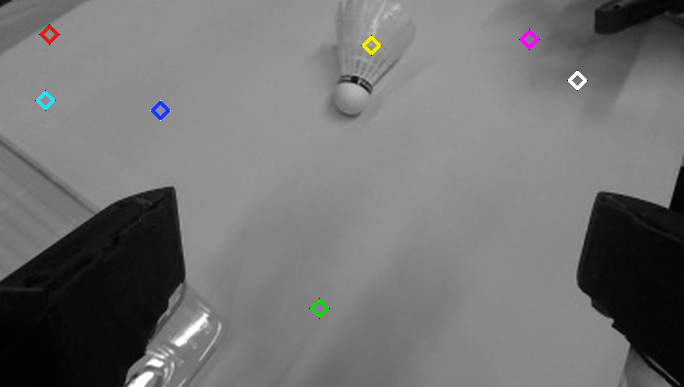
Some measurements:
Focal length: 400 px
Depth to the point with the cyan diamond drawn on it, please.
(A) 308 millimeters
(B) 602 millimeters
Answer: (A) 308 millimeters
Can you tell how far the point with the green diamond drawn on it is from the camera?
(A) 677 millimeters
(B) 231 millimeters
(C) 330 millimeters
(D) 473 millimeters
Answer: (B) 231 millimeters
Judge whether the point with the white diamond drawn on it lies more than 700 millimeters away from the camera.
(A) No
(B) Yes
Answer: (A) No
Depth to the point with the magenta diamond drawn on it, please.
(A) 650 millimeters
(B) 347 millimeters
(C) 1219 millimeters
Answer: (B) 347 millimeters
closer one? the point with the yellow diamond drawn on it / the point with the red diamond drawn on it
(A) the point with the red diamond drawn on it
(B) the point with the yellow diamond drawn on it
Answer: (B) the point with the yellow diamond drawn on it
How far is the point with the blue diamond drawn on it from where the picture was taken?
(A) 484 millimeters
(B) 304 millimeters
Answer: (B) 304 millimeters
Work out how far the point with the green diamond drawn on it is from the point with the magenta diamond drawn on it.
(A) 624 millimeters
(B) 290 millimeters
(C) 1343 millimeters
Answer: (B) 290 millimeters
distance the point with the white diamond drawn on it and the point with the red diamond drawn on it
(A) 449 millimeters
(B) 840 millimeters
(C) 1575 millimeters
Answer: (A) 449 millimeters
